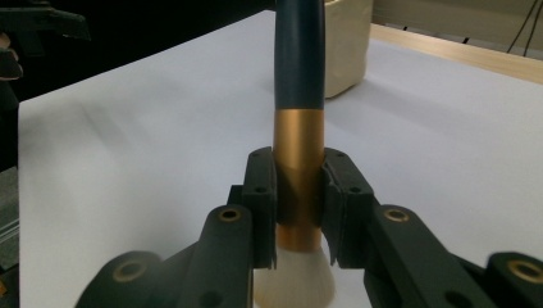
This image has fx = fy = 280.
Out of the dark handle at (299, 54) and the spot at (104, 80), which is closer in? the dark handle at (299, 54)
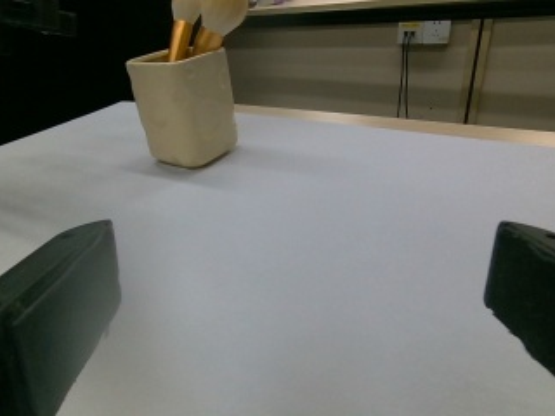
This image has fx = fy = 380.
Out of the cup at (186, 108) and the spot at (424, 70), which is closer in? the cup at (186, 108)
